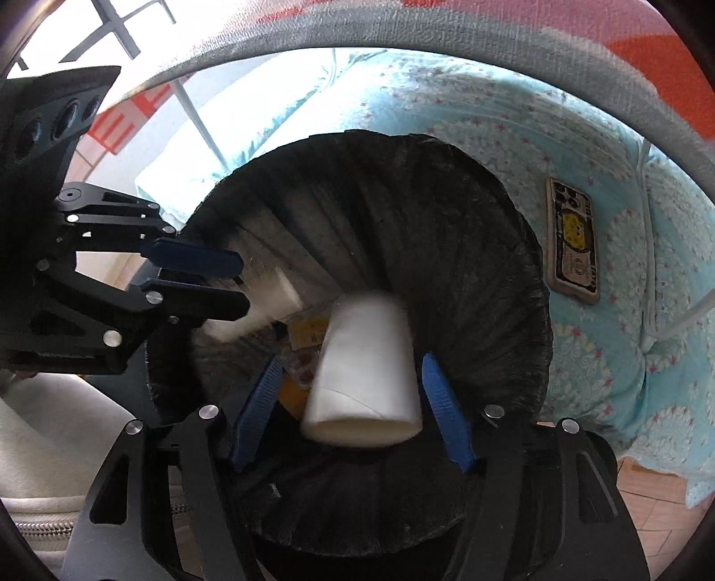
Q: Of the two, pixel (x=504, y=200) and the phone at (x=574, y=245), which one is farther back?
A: phone at (x=574, y=245)
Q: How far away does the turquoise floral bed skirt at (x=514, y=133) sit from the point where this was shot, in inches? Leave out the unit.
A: 11.8
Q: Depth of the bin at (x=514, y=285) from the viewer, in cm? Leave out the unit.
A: 10.3
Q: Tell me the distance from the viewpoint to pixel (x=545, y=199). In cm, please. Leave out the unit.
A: 26.3
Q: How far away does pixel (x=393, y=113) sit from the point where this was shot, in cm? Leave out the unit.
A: 35.5
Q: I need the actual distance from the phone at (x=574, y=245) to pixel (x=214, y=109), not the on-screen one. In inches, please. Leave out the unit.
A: 32.4
